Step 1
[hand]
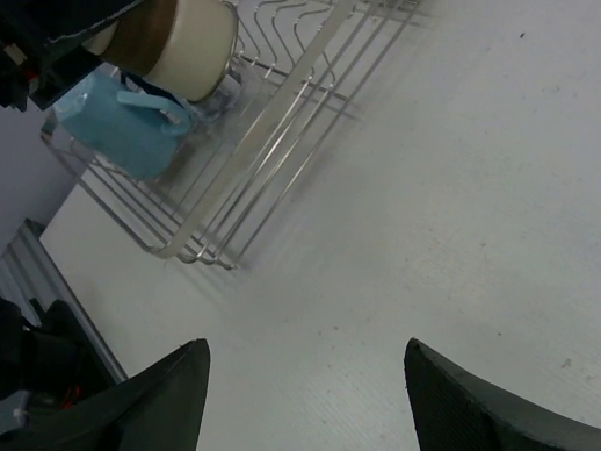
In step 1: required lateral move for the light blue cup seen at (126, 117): Left
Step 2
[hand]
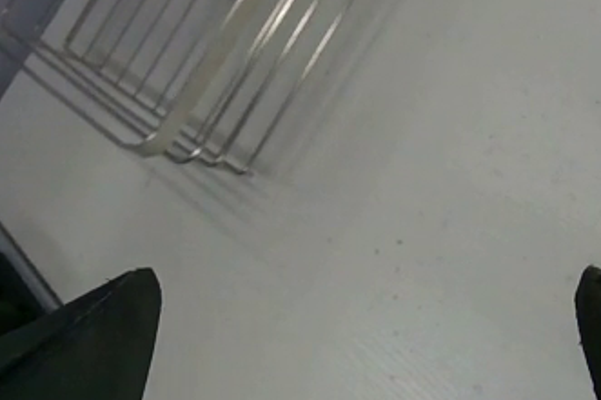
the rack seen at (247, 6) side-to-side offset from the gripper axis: 6.8 centimetres left
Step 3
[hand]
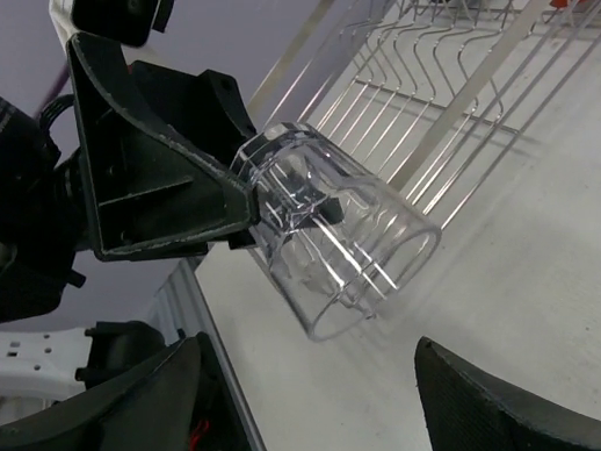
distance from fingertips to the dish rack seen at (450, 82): 42.4 centimetres
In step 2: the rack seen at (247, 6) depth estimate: 39.9 centimetres
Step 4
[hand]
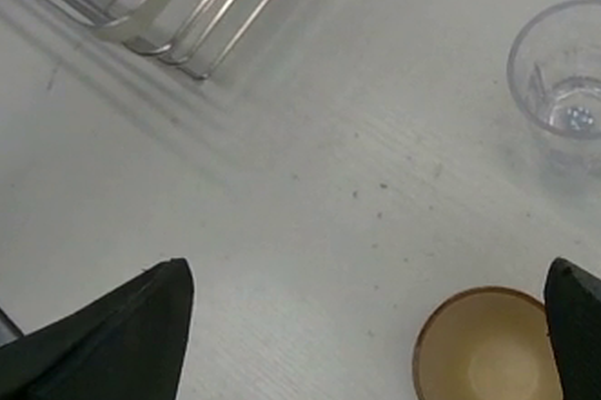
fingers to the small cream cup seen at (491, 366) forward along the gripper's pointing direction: 6.0 centimetres
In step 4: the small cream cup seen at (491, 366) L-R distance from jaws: 5.6 centimetres right
